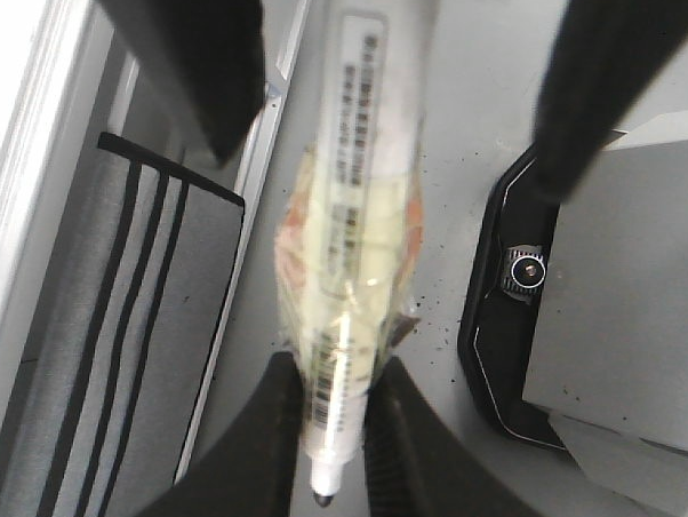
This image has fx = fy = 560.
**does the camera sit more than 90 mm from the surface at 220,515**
no

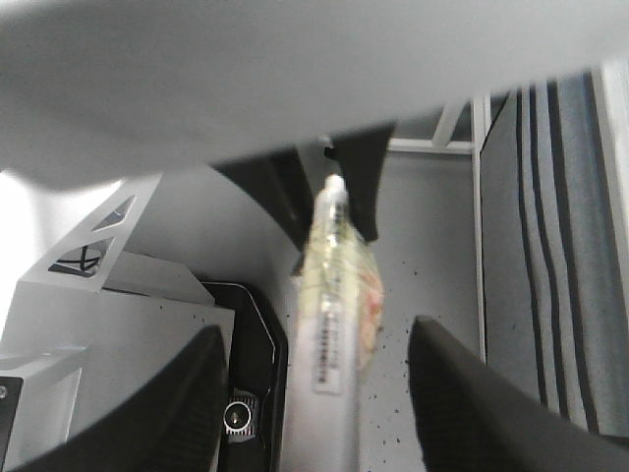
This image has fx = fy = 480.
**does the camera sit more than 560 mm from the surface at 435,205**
yes

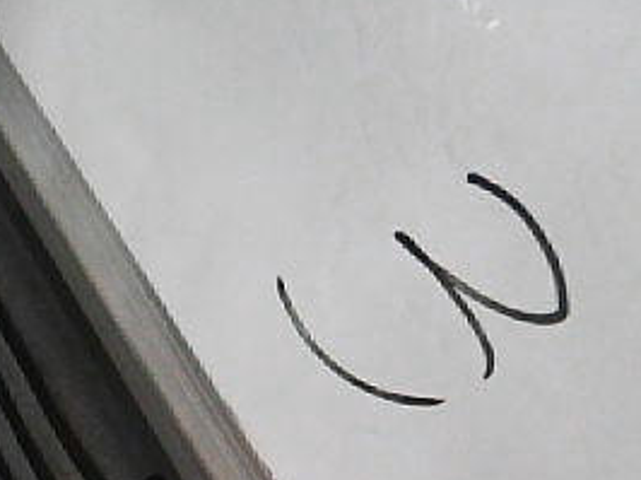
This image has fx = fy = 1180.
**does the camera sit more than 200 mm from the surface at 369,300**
yes

